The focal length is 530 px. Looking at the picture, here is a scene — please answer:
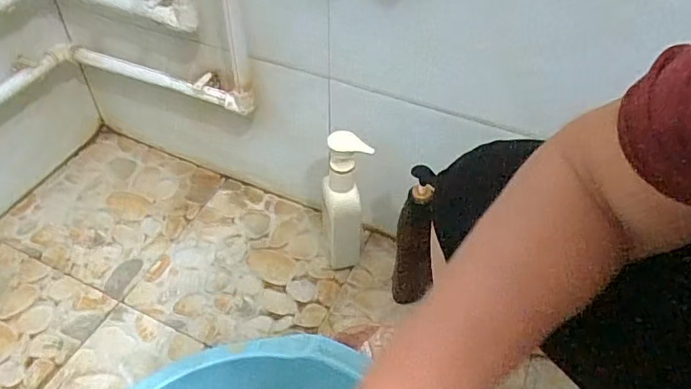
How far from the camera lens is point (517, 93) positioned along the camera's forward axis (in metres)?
0.635

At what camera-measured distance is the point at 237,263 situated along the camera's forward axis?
0.851 metres

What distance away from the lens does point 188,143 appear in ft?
3.219

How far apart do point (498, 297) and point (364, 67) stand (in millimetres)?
448

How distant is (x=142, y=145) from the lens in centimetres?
100.7

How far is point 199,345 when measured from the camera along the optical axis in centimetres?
77.4

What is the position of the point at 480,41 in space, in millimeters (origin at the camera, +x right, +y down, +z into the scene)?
(152, -173, 599)

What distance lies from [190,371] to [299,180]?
40.0 centimetres

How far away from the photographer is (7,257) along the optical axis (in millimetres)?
842

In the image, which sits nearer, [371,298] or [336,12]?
[336,12]

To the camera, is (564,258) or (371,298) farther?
(371,298)

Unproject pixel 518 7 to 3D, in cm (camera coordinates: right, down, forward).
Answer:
(17.9, -19.3, 54.9)

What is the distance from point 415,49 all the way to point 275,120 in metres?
0.261

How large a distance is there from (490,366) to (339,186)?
1.503ft

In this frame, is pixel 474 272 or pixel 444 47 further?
pixel 444 47

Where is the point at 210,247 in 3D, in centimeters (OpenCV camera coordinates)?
(-22.2, 8.7, 86.9)

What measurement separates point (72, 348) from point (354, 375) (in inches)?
17.27

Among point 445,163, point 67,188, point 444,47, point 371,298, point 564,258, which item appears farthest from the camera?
point 67,188

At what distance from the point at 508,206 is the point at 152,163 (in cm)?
81.5

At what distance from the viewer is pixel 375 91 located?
2.312 feet

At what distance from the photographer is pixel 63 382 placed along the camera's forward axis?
0.722 metres

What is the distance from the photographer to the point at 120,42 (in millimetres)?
843

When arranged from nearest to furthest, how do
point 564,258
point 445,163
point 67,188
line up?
point 564,258, point 445,163, point 67,188
